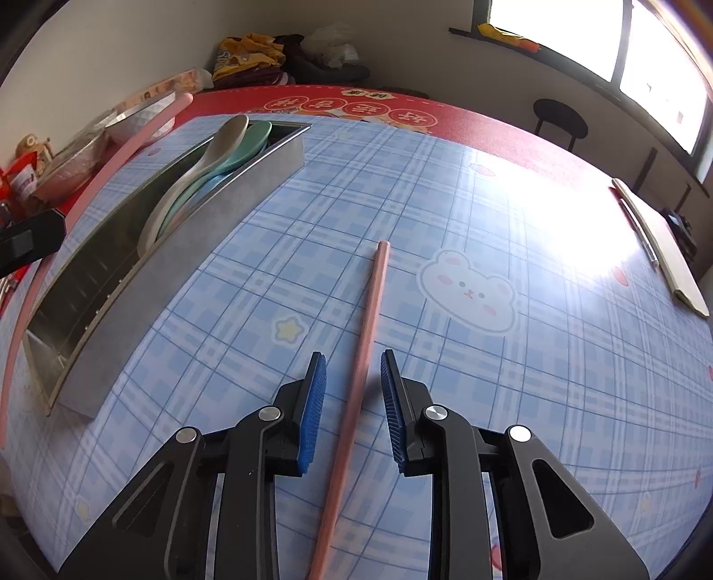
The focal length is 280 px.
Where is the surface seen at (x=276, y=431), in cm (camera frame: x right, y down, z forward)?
(-2.2, 3.9, 7.0)

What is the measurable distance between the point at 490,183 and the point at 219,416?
28.9 centimetres

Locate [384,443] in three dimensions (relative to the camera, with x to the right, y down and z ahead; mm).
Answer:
(14, 65, 109)

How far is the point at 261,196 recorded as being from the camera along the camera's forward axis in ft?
0.652

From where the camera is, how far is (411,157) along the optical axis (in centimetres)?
25.1

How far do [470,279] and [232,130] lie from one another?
0.221 m

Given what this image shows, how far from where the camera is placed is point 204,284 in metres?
0.158

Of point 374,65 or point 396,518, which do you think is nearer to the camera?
point 396,518

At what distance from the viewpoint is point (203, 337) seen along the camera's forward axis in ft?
0.450

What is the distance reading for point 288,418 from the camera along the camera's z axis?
0.074 metres

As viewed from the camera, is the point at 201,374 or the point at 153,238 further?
the point at 153,238

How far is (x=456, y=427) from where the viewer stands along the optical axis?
0.067 meters

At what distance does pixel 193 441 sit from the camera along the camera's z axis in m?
0.060

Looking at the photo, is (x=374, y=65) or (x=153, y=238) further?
(x=374, y=65)

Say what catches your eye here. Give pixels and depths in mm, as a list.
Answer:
- steel utensil tray (187, 259): 151 mm
- pink chopstick (366, 335): 136 mm

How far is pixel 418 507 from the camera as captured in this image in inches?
3.60

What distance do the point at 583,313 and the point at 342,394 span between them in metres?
0.179

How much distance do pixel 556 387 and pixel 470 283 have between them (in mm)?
85
